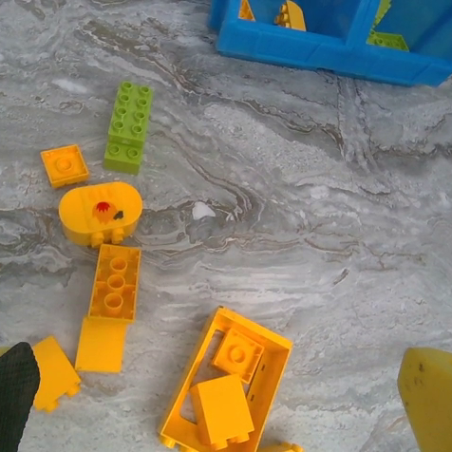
If a marble started at the orange brick @ [115, 282] and rolled straight toward the right edge of the photo, would it cross the photo's centre line?

yes

If the robot grabbed at the view's centre and missed the orange brick @ [115, 282], which way should the next attempt move, right or left?

left

